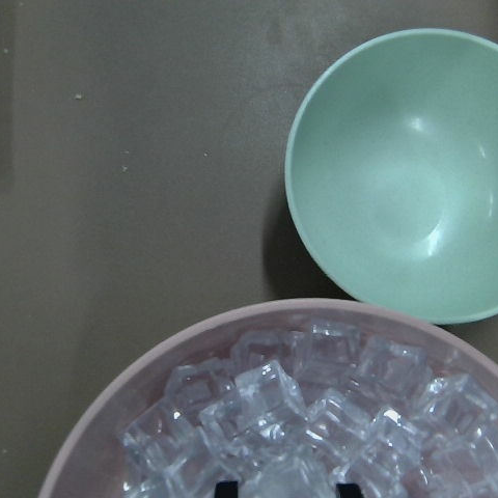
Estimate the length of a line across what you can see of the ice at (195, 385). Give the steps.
Physical size ~ 2.9 cm
Opposite edges: (174, 406), (223, 360)
Size in the image = sqrt((223 - 174)**2 + (406 - 360)**2) = 67 px
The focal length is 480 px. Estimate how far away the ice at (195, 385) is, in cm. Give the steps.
Depth = focal length * physical size / size in the image = 480 * 2.9 / 67 = 20.8 cm
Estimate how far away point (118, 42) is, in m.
0.279
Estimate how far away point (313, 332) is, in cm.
19.9
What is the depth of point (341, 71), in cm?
22.4
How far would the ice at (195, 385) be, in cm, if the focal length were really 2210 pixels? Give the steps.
Depth = focal length * physical size / size in the image = 2210 * 2.9 / 67 = 95.7 cm
